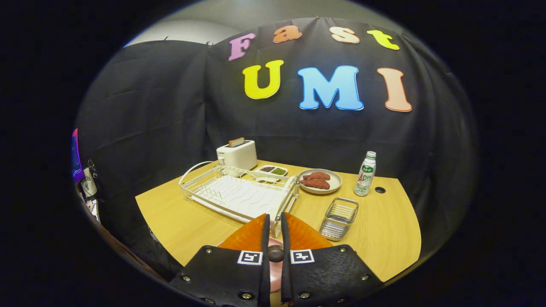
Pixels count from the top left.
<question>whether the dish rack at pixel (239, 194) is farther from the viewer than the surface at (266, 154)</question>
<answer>no</answer>
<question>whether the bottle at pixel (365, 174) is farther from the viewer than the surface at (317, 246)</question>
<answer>yes</answer>
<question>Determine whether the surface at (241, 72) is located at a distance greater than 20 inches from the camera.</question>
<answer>yes</answer>
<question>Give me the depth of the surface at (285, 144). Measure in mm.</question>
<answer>812 millimetres</answer>
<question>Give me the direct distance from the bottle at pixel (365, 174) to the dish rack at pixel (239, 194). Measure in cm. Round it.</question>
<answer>48 centimetres</answer>
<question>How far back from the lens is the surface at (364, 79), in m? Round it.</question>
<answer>0.49 metres</answer>
